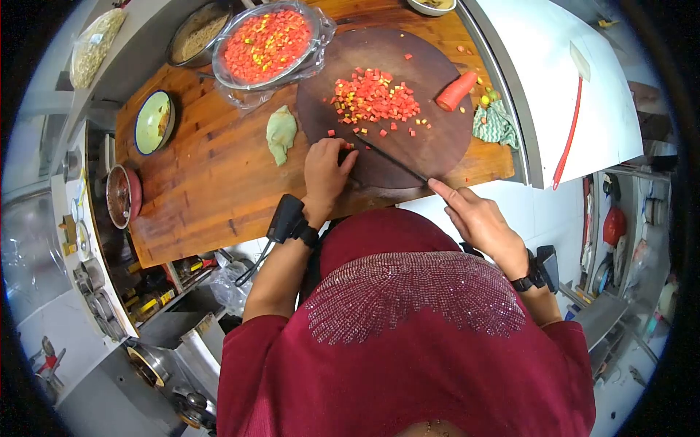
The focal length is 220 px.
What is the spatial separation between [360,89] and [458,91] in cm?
18.1

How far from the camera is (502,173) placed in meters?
0.407

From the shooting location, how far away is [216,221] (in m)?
0.501

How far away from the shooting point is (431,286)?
0.174m

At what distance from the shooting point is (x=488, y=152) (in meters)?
0.393

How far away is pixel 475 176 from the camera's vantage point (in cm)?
41.3

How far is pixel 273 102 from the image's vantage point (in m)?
0.410

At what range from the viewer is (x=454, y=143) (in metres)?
0.367

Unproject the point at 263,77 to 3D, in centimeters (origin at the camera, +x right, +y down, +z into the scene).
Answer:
(-15.1, -28.0, 34.0)

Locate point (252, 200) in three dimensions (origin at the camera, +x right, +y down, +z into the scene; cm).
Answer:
(-20.4, -5.2, 47.5)

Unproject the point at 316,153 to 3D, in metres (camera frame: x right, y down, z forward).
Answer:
(-0.043, -0.118, 0.358)

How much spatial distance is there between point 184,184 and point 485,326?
2.229 ft

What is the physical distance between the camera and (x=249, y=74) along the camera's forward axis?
340 millimetres

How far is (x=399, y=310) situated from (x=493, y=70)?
564 mm

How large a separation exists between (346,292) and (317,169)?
0.750 feet

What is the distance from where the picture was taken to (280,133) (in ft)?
1.313
